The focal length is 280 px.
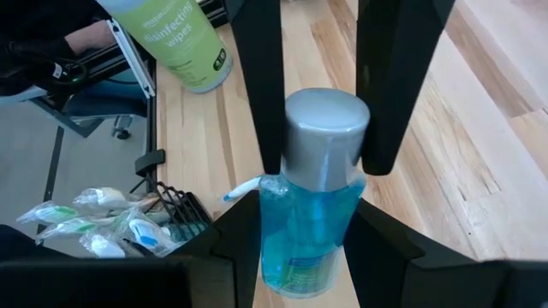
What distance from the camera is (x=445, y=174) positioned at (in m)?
0.328

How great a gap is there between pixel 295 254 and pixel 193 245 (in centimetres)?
3.5

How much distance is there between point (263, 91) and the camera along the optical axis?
0.208 feet

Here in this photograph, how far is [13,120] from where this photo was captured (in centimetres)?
222.8

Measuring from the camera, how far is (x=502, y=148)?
1.047 feet

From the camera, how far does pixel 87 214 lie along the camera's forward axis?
239 millimetres

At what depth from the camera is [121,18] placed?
35.9cm

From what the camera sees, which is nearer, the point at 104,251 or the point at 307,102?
the point at 307,102

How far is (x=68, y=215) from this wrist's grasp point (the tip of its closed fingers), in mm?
239

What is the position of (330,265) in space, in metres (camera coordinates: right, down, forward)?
(0.018, 0.036, 0.091)

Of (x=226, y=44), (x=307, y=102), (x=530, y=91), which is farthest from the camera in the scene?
(x=226, y=44)

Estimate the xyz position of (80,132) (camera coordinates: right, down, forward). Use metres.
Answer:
(-0.865, -0.102, 1.225)

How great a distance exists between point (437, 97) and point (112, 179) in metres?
1.730

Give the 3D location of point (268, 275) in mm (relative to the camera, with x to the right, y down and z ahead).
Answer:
(-2, 42, 97)

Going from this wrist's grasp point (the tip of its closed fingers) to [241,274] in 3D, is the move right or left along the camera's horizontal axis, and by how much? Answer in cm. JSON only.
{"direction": "left", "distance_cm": 1.9}

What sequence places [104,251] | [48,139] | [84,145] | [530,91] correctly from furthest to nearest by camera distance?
[48,139], [84,145], [530,91], [104,251]

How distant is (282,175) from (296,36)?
46.3 cm

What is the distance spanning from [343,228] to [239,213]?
0.032 meters

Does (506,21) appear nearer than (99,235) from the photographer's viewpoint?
No

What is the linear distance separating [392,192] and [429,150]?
0.235 ft

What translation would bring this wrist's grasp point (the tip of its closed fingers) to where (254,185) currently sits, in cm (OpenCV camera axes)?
(-3.9, 2.4, 28.6)

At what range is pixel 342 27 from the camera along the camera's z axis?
0.461 meters

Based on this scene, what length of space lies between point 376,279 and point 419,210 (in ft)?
0.951

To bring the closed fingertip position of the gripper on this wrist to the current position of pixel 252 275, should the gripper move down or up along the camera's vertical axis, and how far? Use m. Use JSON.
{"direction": "down", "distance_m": 0.017}

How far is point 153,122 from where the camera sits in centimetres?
52.0

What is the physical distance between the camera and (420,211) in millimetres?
322

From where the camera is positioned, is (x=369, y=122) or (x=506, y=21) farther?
(x=506, y=21)
